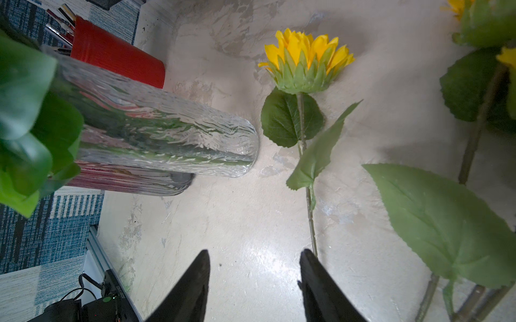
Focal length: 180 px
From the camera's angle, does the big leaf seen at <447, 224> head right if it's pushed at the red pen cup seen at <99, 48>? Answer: no
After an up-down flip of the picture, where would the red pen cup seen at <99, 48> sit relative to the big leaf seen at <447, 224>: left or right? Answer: left
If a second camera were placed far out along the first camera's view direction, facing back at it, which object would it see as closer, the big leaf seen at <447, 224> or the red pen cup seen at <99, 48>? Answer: the red pen cup
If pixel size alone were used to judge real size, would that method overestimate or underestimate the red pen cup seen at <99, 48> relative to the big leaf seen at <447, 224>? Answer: underestimate
